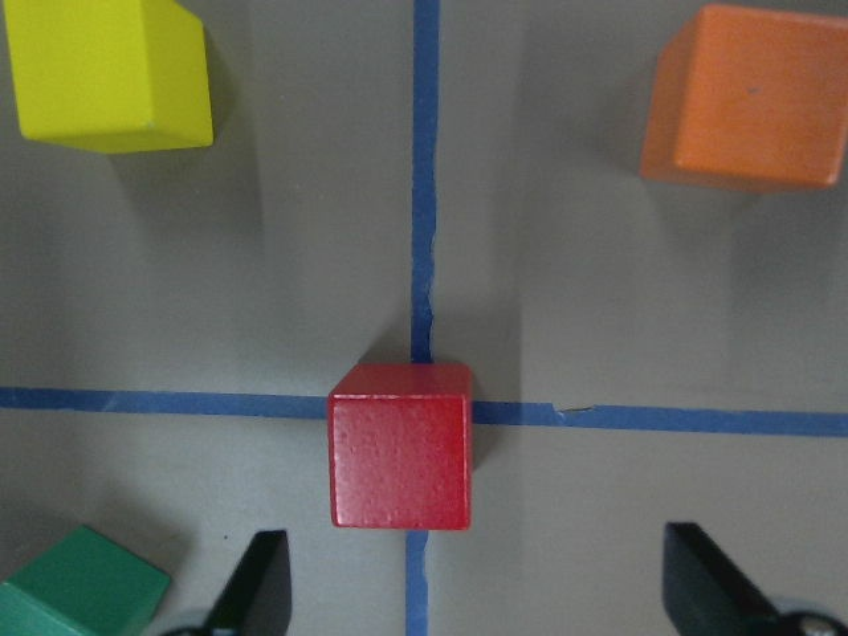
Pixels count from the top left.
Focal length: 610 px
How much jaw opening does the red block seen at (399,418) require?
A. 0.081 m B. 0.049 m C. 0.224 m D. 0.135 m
B.
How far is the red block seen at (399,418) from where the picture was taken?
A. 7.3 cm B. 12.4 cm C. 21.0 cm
C.
